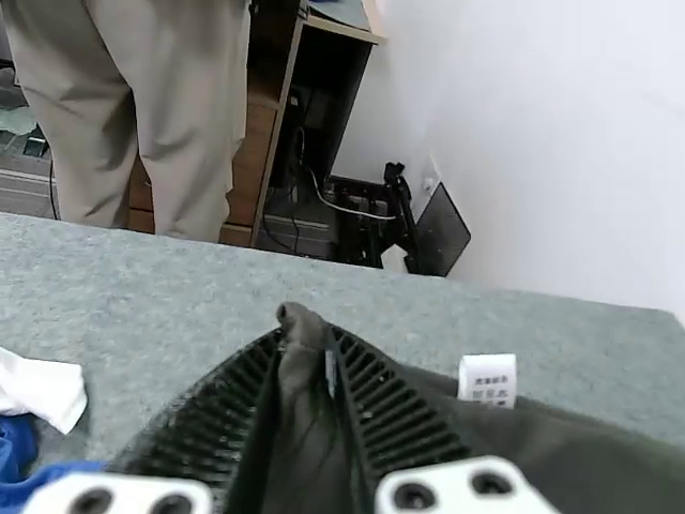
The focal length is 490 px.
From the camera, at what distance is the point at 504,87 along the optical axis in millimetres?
1028

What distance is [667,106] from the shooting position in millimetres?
709

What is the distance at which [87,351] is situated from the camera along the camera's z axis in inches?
19.14

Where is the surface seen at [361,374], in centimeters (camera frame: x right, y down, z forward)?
(0.7, 2.7, 10.5)

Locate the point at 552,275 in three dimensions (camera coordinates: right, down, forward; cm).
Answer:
(43.0, 4.8, 94.3)

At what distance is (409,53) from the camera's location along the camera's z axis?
4.215 ft

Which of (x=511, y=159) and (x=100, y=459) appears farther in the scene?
(x=511, y=159)

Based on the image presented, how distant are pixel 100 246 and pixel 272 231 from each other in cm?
94.9

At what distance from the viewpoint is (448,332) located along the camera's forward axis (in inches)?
23.43

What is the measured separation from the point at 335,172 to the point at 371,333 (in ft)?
3.234

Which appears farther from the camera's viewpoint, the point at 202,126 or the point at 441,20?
the point at 441,20

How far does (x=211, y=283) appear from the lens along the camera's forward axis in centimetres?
58.5

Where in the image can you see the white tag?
[487,379]

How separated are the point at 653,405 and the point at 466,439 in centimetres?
61.8

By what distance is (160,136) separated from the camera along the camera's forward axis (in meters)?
0.837

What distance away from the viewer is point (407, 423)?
0.294ft

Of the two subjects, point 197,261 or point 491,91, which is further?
point 491,91

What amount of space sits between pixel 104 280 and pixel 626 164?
2.579ft
